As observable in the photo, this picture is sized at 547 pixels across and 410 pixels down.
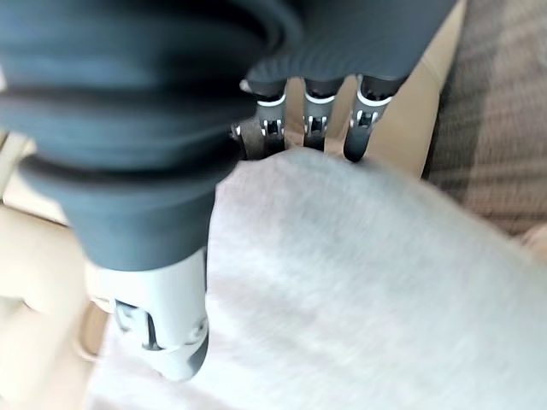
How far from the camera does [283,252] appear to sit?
5.08 inches

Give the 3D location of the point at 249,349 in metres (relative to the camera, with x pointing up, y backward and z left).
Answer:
(-0.071, -0.146, 0.006)

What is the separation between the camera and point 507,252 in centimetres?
14.0

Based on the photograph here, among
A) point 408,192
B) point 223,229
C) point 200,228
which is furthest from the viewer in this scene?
point 408,192

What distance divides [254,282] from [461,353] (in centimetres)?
10.3

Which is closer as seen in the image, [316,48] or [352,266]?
[316,48]

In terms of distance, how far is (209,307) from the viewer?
138 mm

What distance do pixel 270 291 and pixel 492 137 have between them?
0.407 meters

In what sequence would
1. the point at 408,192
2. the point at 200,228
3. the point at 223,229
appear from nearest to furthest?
the point at 200,228 → the point at 223,229 → the point at 408,192

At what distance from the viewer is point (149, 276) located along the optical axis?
53mm

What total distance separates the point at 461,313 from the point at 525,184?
292 mm

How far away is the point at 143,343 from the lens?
63mm

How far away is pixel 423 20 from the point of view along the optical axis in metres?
0.057

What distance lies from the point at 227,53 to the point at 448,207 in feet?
0.497

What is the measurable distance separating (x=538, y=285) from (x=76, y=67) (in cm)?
19.4

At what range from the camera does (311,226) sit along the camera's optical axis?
132 mm

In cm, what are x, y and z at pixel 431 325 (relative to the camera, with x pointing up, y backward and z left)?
(-5.2, -13.1, -8.3)

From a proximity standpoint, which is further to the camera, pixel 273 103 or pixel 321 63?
pixel 273 103

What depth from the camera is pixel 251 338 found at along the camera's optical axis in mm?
145

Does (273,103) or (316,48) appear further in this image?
(273,103)

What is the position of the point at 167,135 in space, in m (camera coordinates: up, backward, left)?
(0.013, -0.043, 0.015)

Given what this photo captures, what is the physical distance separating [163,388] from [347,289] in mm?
108

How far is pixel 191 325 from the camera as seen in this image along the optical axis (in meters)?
0.070
